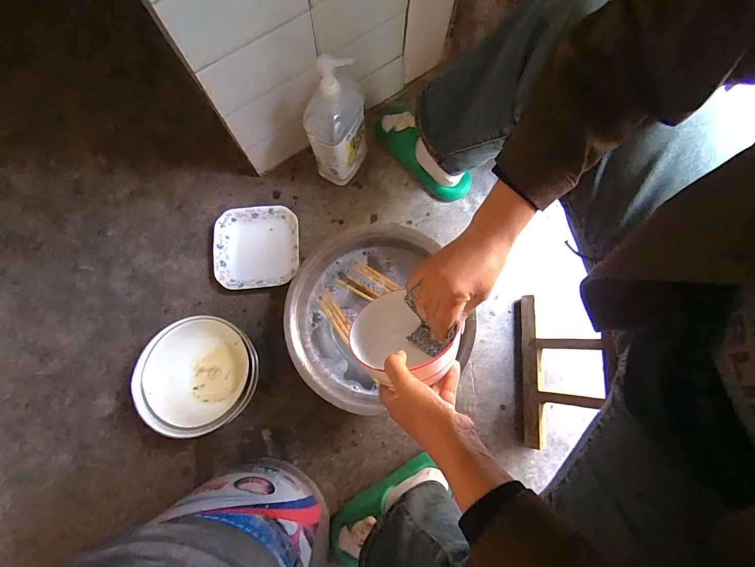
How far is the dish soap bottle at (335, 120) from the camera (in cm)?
65.2
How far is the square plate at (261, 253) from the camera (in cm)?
72.7
